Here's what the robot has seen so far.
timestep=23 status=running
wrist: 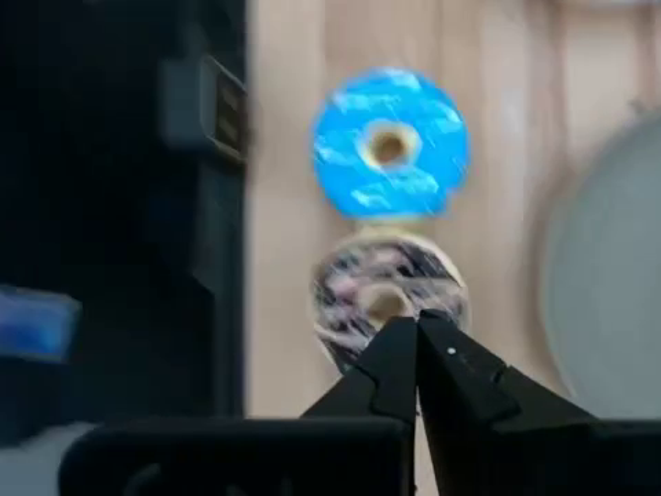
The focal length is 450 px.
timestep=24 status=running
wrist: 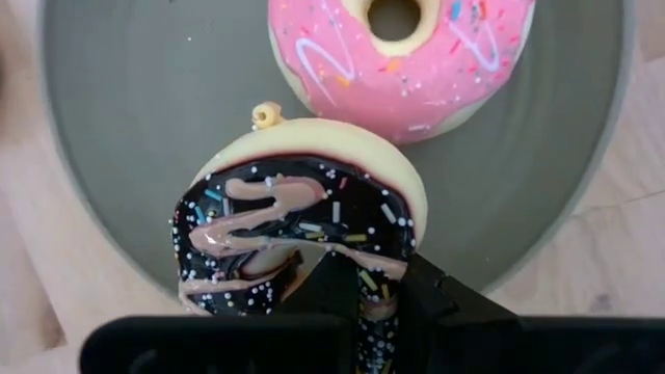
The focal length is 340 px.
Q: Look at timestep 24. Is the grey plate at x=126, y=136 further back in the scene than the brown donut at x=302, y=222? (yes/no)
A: Yes
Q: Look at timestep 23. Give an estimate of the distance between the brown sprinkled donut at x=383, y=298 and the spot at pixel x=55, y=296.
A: 204 mm
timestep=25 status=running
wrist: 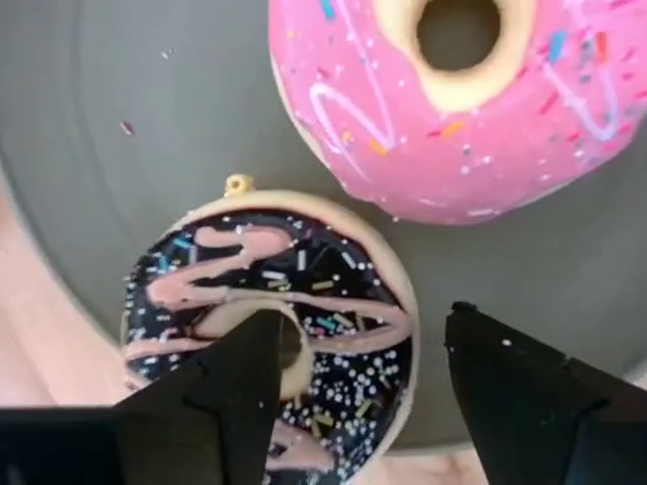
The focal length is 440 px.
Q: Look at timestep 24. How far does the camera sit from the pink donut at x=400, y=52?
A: 95 mm
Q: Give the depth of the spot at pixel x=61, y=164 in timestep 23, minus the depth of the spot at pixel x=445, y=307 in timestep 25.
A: 162 mm
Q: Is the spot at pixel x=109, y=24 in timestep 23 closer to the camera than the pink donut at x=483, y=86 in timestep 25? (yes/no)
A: No
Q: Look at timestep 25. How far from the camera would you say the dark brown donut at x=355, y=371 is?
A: 100 mm
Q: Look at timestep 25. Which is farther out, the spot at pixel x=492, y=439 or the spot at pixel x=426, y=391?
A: The spot at pixel x=426, y=391
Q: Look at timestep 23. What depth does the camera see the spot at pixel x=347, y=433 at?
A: 35 mm
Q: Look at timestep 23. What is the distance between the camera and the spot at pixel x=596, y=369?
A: 216 mm
